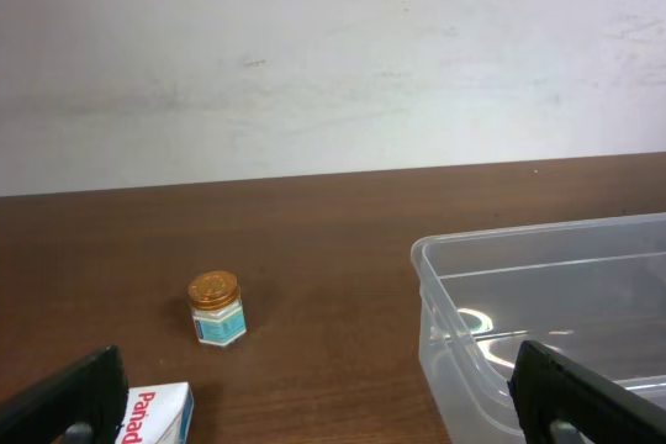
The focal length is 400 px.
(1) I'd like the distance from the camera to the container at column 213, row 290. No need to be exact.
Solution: 12 inches, roughly.
